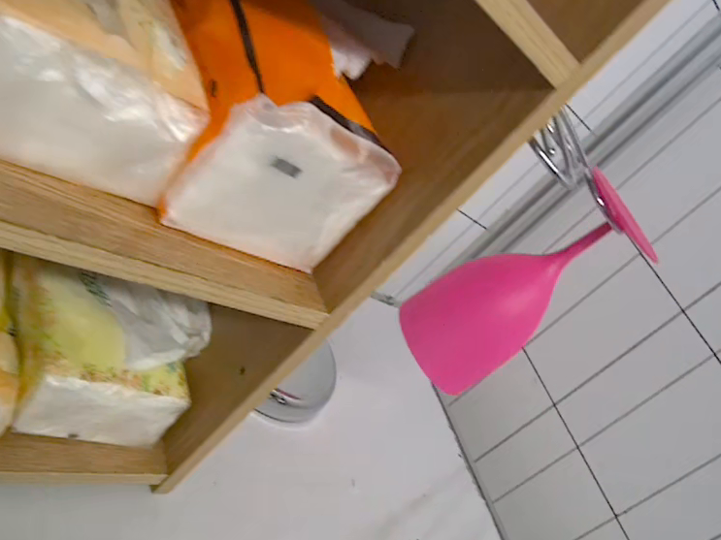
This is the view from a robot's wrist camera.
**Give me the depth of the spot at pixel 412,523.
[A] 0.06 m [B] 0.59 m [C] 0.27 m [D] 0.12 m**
B

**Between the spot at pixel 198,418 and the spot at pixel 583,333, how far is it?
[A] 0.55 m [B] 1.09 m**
A

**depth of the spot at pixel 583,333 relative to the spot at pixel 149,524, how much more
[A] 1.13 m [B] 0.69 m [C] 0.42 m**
C

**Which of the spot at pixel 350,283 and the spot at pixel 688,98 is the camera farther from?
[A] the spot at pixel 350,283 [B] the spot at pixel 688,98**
B

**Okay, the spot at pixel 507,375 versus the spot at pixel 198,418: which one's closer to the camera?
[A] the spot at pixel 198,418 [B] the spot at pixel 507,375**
A

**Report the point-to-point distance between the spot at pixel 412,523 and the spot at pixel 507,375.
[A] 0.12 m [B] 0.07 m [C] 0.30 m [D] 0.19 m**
C

